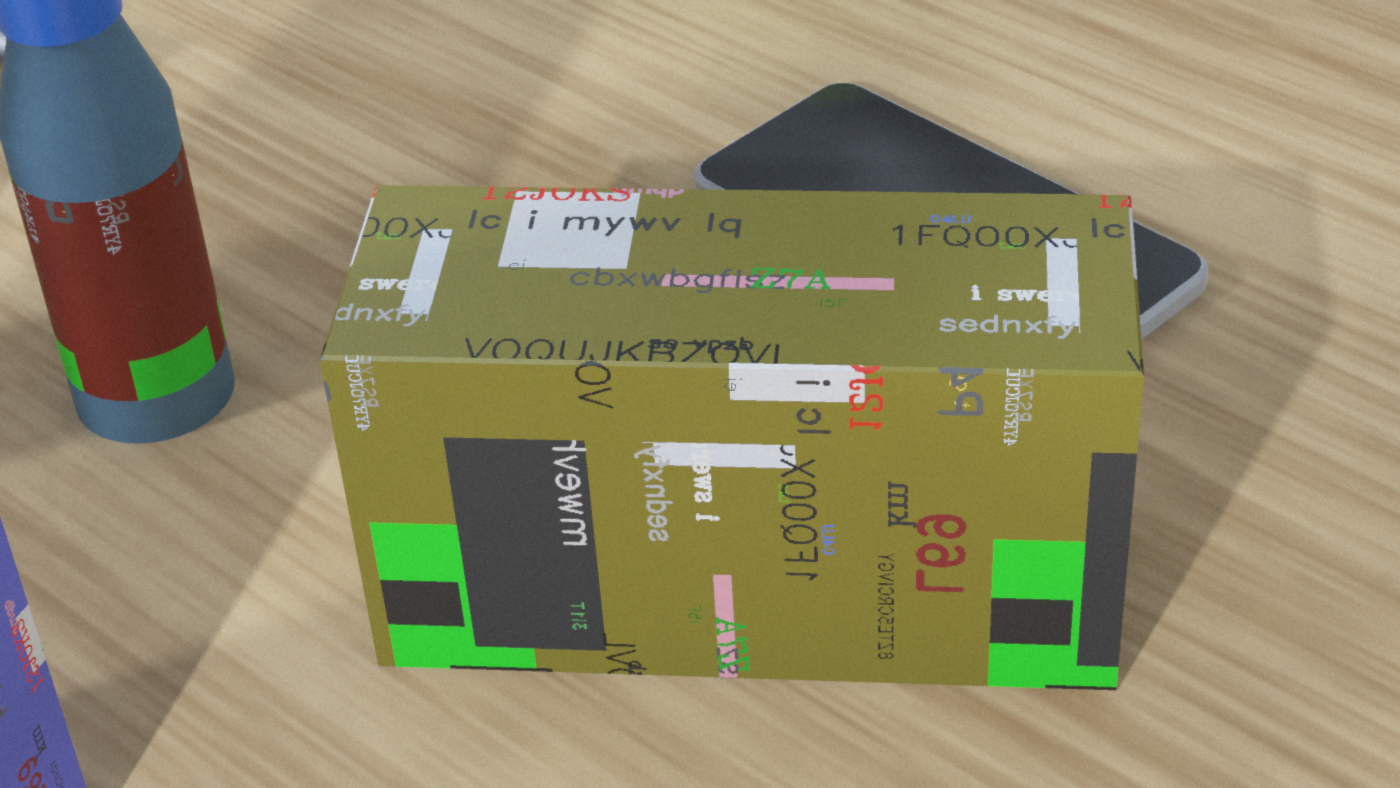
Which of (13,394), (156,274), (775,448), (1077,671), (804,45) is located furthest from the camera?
(804,45)

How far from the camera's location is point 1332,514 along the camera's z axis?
2.026 feet

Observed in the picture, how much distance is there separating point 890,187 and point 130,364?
0.735 ft

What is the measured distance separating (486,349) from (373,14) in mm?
322

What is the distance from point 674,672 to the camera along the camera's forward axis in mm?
584

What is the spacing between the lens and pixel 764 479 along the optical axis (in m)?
0.54

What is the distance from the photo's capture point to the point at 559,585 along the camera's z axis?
56.9 cm

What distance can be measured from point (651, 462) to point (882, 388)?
0.06 metres

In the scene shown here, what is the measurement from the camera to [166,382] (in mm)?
650

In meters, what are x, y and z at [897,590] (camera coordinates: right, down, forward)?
(0.045, 0.045, 0.560)

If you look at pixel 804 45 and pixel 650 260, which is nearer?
pixel 650 260

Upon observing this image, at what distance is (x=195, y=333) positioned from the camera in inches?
25.54

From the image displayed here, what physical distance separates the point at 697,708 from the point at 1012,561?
8.4 cm

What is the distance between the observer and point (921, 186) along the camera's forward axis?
2.358ft

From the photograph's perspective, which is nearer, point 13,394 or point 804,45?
point 13,394

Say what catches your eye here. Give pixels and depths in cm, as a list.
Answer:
- box (742, 432): 53.3 cm

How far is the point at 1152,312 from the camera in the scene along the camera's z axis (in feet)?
2.20

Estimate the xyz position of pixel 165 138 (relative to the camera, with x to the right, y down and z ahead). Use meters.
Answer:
(-0.133, -0.064, 0.615)
